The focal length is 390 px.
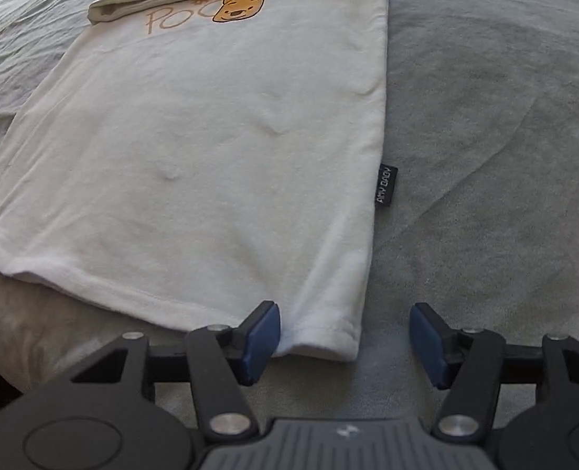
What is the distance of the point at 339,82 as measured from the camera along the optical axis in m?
0.23

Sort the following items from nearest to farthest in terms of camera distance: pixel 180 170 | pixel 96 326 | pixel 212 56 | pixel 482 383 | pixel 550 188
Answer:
pixel 482 383
pixel 550 188
pixel 96 326
pixel 180 170
pixel 212 56

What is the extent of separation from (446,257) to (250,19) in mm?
258

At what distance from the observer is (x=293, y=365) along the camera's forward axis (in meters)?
0.15

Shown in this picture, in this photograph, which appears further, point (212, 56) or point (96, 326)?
point (212, 56)

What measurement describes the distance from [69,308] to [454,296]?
199 millimetres

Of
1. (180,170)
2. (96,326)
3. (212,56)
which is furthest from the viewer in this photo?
(212,56)

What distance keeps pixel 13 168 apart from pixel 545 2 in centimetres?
49.4

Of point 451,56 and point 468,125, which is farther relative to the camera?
point 451,56

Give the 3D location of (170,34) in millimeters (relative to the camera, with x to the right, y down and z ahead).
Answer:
(-116, -181, 314)

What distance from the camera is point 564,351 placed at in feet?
0.23

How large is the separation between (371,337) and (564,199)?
0.12m

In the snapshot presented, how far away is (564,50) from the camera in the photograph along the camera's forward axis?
20.8cm

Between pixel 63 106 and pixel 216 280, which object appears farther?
pixel 63 106

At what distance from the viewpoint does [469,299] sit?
0.496 ft

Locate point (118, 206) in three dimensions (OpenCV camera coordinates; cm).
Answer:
(-10.4, -1.6, 22.0)

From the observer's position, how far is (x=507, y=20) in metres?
0.23

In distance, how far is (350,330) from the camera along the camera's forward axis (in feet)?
0.49

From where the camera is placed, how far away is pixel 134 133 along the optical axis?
25.1 centimetres

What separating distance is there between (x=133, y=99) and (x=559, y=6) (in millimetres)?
373

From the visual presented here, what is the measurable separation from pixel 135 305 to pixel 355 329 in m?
0.11

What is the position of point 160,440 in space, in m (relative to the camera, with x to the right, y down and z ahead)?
(-0.022, 0.033, 0.054)

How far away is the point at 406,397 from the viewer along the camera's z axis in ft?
0.46
